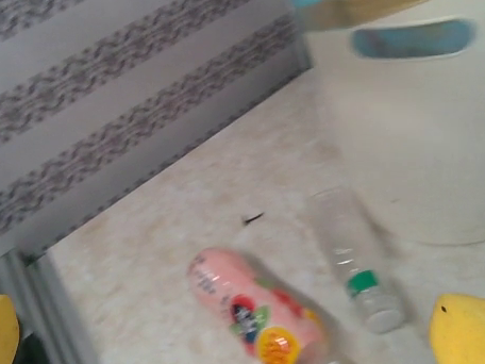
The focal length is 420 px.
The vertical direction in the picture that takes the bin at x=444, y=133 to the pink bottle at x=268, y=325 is down.
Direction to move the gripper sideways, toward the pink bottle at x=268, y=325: right.
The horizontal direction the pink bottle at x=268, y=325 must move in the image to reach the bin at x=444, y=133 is right.
